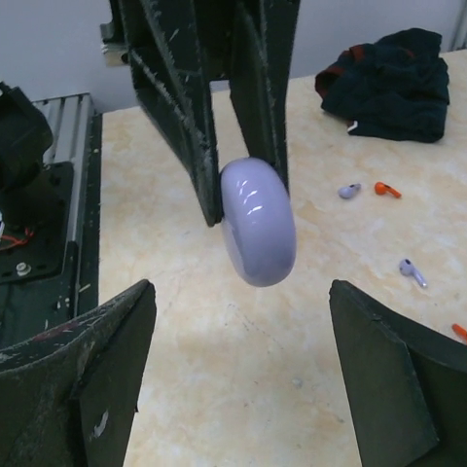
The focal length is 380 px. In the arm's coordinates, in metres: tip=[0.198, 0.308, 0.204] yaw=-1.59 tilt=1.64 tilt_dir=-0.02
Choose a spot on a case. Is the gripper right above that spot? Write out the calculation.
Case: at (258, 234)
Where the gripper would land: (246, 288)
Gap right in the picture ≈ 0.005 m
Gap up in the picture ≈ -0.002 m
Picture right, in the arm's axes = (cos(yaw), sin(yaw)) = (cos(-1.59), sin(-1.59)) = (-0.019, -1.000)
Picture up, in the arm's axes = (-sin(yaw), cos(yaw)) = (1.000, -0.019)
Move = gap right × picture right + gap up × picture up = 0.005 × (-0.019, -1.000) + (-0.002) × (1.000, -0.019) = (-0.002, -0.005) m
Goal = tip + move = (0.198, 0.308) + (-0.002, -0.005) = (0.196, 0.303) m
Distance to move = √((-0.002)² + (-0.005)²) = 0.005 m
Lined up (within 0.02 m)? 0.005 < 0.02, so yes
